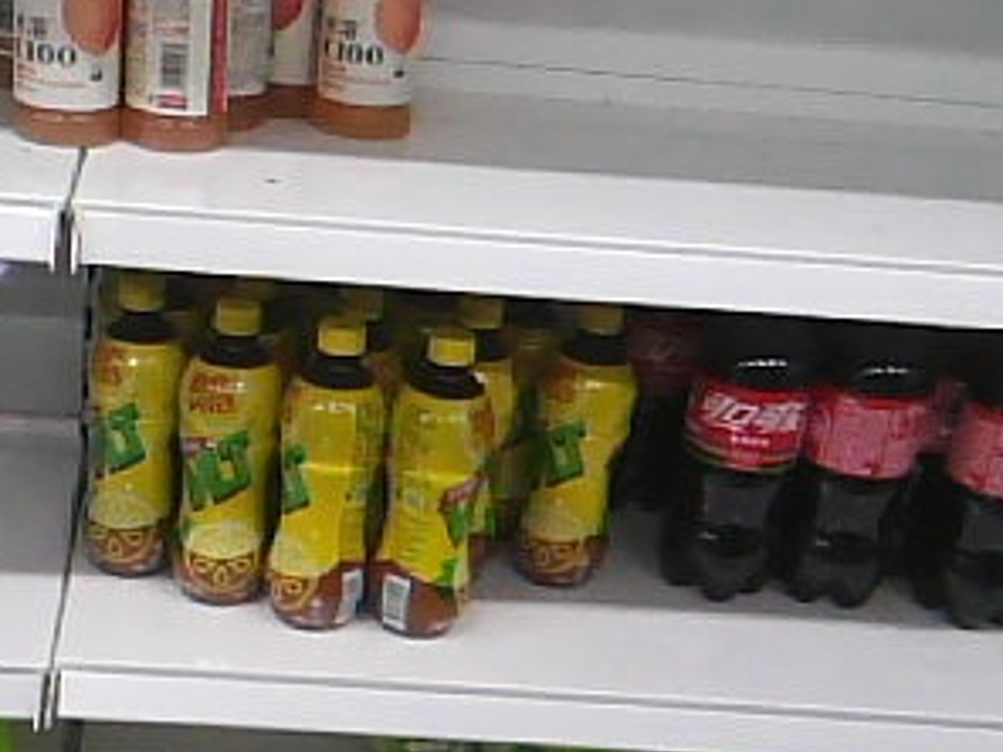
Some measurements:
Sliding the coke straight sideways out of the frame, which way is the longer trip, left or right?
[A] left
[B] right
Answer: A
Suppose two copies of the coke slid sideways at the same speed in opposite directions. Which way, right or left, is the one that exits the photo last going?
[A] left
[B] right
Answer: A
